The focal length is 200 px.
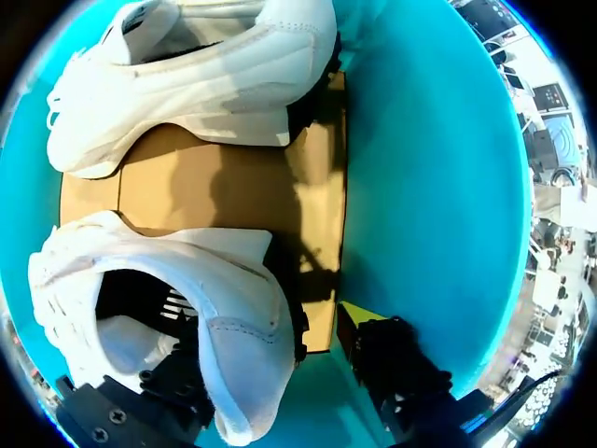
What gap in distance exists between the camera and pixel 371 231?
114mm

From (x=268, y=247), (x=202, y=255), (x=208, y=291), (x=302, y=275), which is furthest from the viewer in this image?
(x=302, y=275)

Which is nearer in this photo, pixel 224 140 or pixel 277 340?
pixel 277 340

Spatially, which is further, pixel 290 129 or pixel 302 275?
pixel 302 275

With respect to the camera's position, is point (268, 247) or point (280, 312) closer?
point (280, 312)

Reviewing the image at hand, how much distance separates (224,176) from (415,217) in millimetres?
132

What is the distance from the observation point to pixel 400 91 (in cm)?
7.5

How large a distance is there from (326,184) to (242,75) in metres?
0.103

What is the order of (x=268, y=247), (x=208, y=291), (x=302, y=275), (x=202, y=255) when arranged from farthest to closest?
(x=302, y=275)
(x=268, y=247)
(x=202, y=255)
(x=208, y=291)

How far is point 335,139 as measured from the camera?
0.496ft

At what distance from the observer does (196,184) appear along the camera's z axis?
0.139m

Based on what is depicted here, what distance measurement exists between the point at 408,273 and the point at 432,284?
0.054 ft

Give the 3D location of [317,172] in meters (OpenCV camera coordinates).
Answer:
(0.016, -0.045, 0.151)

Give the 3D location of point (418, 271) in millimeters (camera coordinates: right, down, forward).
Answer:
(51, 18, 70)

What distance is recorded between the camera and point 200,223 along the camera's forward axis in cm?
14.2

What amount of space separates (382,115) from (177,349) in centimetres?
15.7

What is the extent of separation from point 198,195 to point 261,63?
0.109m

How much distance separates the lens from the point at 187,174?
0.138m

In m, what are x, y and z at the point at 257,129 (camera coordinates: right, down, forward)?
(-0.027, -0.069, 0.123)

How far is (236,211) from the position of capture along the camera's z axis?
0.145 meters

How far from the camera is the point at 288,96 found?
3.74 inches

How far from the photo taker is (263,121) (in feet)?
0.384

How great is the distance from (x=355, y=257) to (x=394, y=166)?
6.8cm
